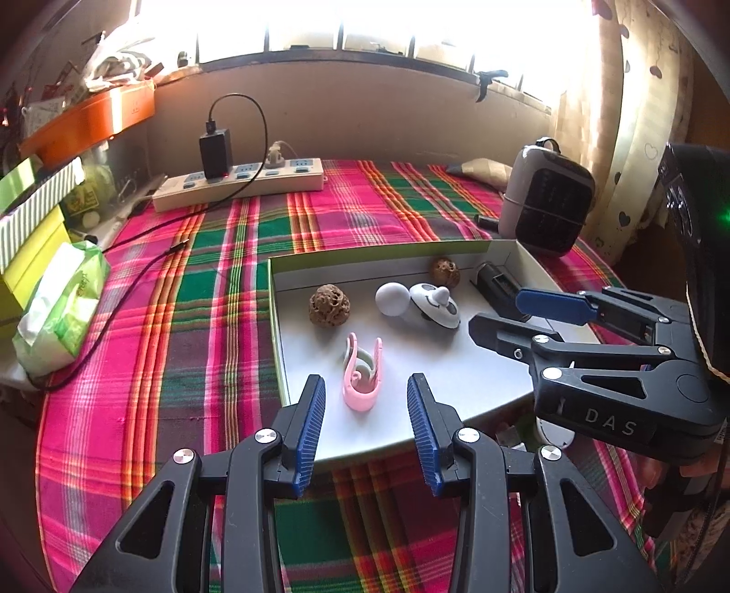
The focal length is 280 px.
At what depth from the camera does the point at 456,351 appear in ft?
0.653

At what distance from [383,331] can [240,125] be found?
0.489 meters

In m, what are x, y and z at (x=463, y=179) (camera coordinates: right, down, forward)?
(0.185, -0.246, 0.466)

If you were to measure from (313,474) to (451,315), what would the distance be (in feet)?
0.466

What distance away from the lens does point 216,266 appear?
0.237 metres

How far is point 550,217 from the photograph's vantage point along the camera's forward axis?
26.7 centimetres

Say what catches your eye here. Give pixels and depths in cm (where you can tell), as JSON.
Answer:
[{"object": "small heater", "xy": [545, 196], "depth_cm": 25.2}, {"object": "power strip", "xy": [236, 181], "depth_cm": 31.8}, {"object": "tissue pack", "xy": [62, 304]}, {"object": "white panda-faced toy", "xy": [434, 304], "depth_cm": 19.8}, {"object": "pink clip", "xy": [362, 377], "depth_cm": 16.7}]

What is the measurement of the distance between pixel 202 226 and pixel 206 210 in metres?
0.040

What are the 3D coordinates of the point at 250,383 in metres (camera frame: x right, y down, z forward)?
(-0.074, 0.047, 0.167)

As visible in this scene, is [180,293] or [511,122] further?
[511,122]

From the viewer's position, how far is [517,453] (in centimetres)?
7.1

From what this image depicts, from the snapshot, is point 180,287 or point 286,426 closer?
point 286,426

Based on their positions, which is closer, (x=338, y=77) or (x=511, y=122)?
(x=338, y=77)

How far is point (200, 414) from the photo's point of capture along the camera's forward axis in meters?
0.147

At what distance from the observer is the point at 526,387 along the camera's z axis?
0.183m

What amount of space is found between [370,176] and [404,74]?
0.830ft

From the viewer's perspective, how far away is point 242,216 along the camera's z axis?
303 millimetres

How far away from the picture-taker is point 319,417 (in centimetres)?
10.3
